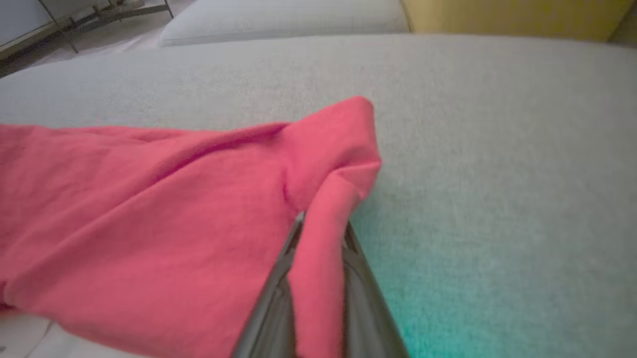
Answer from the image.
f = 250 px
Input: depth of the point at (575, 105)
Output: 17.1 centimetres
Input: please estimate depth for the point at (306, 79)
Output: 21.2 centimetres
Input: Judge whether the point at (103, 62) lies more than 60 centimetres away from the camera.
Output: no
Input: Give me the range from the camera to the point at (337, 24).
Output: 45.6 centimetres
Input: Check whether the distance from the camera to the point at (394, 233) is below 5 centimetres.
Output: no
